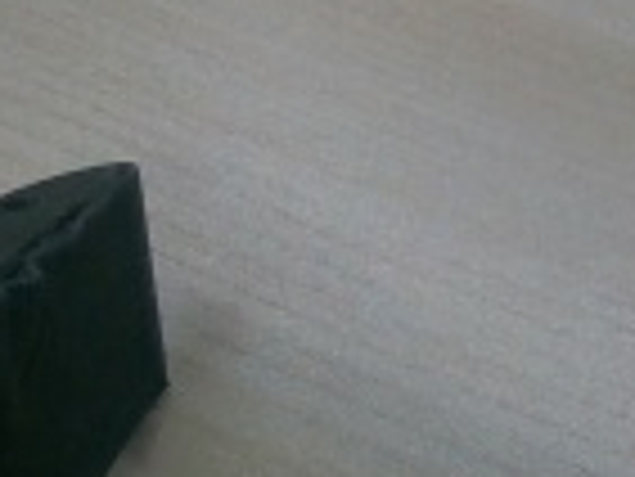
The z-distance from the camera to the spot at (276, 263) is 11.3 centimetres.
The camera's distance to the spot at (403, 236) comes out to 11.1 centimetres.
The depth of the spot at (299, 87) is 11.9 centimetres.
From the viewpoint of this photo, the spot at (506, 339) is 10.5 centimetres away.
